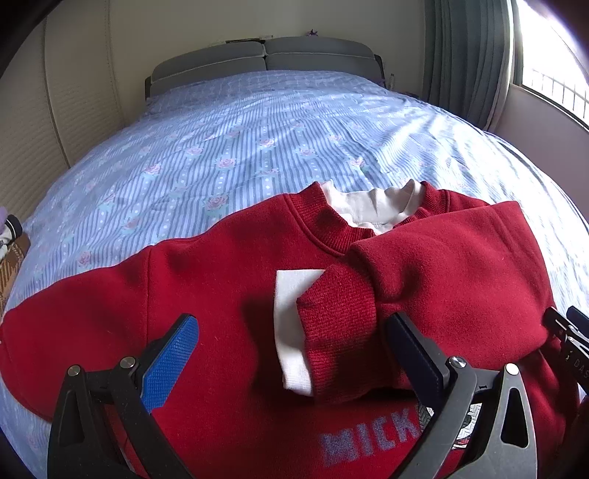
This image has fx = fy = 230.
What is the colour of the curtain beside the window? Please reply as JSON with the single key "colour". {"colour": "grey"}
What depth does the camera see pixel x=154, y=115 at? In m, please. 0.844 meters
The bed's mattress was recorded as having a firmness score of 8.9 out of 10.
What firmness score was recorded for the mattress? 8.9 out of 10
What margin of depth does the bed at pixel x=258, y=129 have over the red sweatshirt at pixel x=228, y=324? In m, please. 0.204 meters
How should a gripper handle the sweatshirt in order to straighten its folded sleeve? Grasp the sleeve gently by its cuff, lift it slightly and draw it outward without dragging the rest of the garment.
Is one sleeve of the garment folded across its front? Yes, it is.
